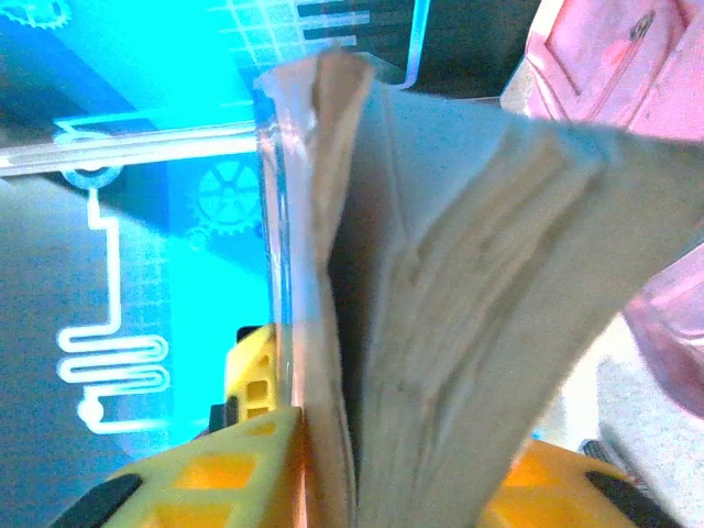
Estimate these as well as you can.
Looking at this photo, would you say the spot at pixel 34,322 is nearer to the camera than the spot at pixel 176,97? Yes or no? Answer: No.
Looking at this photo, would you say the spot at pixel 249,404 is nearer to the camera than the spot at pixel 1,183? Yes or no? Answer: Yes.
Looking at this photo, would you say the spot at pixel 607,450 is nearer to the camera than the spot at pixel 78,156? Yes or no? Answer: Yes.
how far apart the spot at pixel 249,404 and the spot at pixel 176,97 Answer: 62.5 cm.
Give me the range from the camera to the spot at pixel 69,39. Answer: 53.0 cm.
